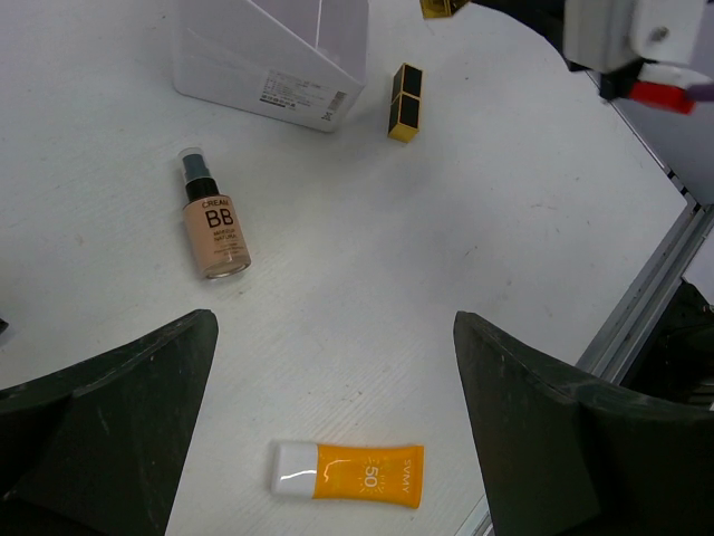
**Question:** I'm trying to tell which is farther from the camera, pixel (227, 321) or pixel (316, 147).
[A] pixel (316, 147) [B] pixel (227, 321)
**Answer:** [A]

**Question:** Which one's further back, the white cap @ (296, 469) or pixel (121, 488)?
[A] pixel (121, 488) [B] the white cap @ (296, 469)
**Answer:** [B]

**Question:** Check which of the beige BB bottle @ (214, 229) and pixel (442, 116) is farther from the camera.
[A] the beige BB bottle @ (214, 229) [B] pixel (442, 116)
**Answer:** [B]

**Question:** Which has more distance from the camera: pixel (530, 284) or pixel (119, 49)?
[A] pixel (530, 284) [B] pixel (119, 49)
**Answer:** [A]

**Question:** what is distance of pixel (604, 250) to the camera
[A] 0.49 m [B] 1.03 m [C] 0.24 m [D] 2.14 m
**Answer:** [A]

